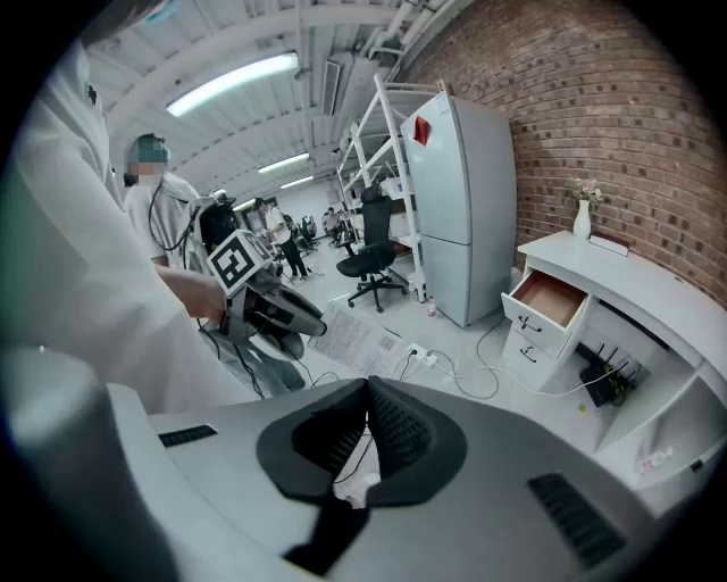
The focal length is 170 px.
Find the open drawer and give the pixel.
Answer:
(551, 299)

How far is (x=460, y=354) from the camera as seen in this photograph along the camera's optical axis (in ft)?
3.819

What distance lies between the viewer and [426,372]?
3.679ft

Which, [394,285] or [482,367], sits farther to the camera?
[394,285]

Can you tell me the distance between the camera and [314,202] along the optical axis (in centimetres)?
509.1

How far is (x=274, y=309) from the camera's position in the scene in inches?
8.93

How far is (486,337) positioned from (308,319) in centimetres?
151.7

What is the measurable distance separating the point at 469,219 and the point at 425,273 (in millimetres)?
768

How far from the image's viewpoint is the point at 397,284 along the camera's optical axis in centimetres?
211.9

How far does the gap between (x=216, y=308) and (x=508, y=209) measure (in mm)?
1656

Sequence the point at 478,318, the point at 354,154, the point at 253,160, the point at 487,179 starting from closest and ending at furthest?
the point at 487,179, the point at 478,318, the point at 354,154, the point at 253,160

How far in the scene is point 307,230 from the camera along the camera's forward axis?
5.046 metres

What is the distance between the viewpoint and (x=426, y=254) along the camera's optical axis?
1.516 m

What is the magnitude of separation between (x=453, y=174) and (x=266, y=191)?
19.046 feet

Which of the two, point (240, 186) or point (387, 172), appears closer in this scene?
point (387, 172)

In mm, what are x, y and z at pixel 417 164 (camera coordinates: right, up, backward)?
(427, 988, -1120)

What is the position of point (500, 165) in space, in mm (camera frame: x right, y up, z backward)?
(946, 861, -820)

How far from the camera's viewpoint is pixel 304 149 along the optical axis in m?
3.640
